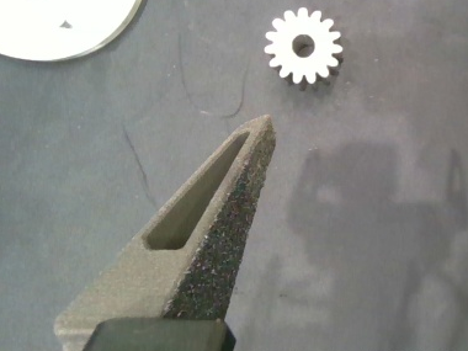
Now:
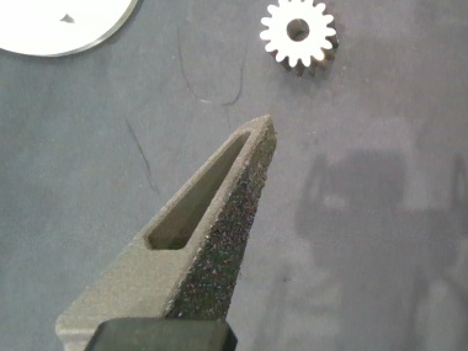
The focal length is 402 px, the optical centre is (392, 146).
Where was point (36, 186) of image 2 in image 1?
[28, 194]
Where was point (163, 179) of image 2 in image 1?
[160, 190]
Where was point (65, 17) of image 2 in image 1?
[64, 24]
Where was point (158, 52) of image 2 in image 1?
[158, 60]
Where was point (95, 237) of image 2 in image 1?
[88, 247]
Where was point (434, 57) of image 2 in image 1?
[439, 75]
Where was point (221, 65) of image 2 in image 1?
[222, 77]
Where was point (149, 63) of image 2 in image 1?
[149, 71]
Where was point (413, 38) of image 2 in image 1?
[419, 56]
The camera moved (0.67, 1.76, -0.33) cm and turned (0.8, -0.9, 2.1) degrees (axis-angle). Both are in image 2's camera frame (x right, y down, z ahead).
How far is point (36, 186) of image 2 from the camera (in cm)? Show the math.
Match in image 1: (28, 194)
Lens distortion: small
Corrected for the turn = (28, 194) rotated by (-0.8, 0.9, -2.1) degrees = (41, 212)
Shift in y = 212 − 186 = 26 px
Pixels from centre = 212 − 146 = 66 px
Depth = (focal length × move down − pixels from centre × move ahead) / shift = (402 × 1.76 − 66 × (-0.33)) / 26 = (707.52 − (-21.78)) / 26 = 729.3 / 26 = 28.0 cm
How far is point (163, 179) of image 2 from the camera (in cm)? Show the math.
Match in image 1: (160, 190)
Lens distortion: small
Corrected for the turn = (160, 190) rotated by (-0.8, 0.9, -2.1) degrees = (170, 204)
Shift in y = 204 − 179 = 25 px
Pixels from centre = 204 − 146 = 58 px
Depth = (focal length × move down − pixels from centre × move ahead) / shift = (402 × 1.76 − 58 × (-0.33)) / 25 = (707.52 − (-19.14)) / 25 = 726.66 / 25 = 29.1 cm
